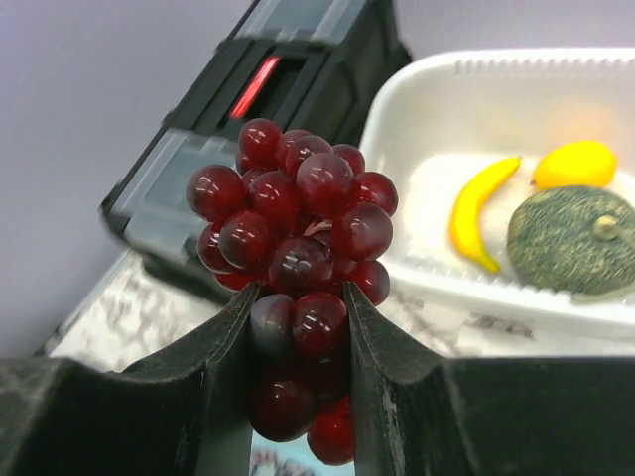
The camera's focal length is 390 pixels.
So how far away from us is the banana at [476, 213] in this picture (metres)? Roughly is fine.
0.47 m

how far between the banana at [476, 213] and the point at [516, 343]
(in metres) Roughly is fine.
0.15 m

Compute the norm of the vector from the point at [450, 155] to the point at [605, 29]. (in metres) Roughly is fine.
0.22 m

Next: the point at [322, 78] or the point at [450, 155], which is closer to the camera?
the point at [322, 78]

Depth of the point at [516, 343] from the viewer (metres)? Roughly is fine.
0.42 m

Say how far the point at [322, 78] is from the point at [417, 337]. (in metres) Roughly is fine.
0.30 m

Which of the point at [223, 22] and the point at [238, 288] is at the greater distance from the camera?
the point at [223, 22]

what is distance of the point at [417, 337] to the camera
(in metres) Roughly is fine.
0.45 m

